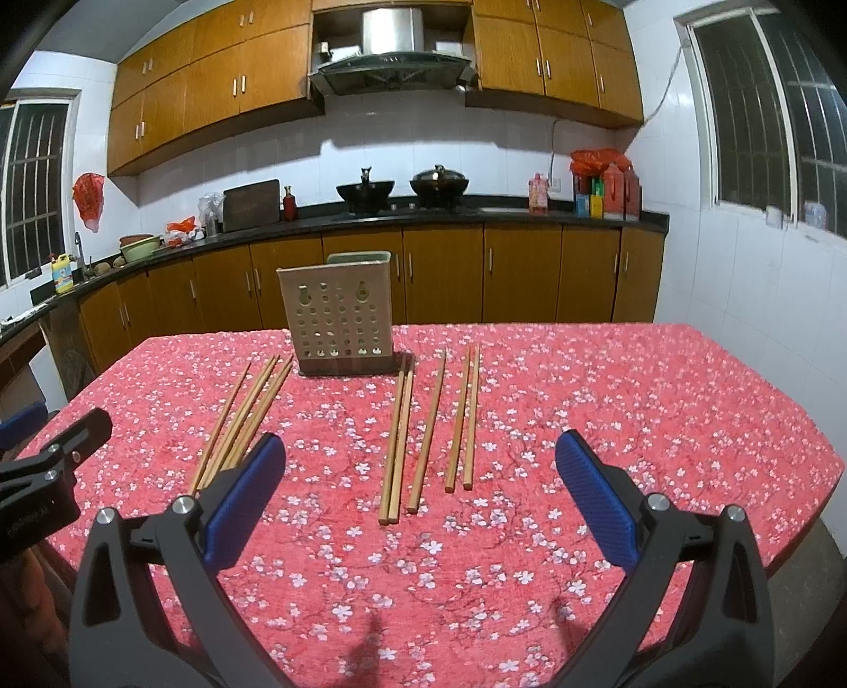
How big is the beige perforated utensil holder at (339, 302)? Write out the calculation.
True size: about 15.9 cm
Edge pixels: (333, 254), (339, 375)
Size in pixels = sqrt((339 - 333)^2 + (375 - 254)^2) = 121 px
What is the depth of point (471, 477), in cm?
25.1
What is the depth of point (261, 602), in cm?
14.3
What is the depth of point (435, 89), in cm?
160.0
